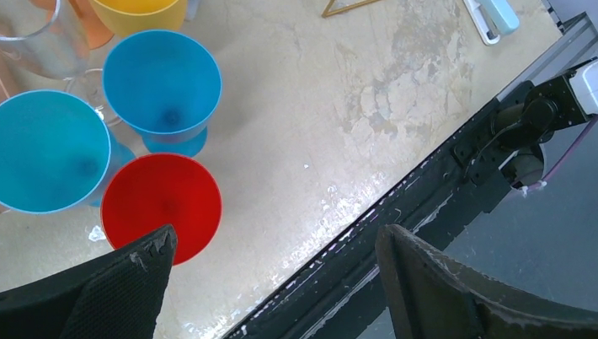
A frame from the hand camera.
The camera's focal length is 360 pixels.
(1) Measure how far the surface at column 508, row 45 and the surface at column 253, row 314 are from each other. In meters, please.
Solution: 0.571 m.
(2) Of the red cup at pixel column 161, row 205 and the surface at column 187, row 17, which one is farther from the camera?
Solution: The surface at column 187, row 17.
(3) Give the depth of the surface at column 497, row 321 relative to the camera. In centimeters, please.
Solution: 6.9 cm.
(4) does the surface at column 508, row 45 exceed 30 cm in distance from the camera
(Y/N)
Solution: Y.
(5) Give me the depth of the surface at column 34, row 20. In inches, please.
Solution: 9.9 in.
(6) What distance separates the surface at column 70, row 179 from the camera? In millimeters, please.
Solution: 331 mm.
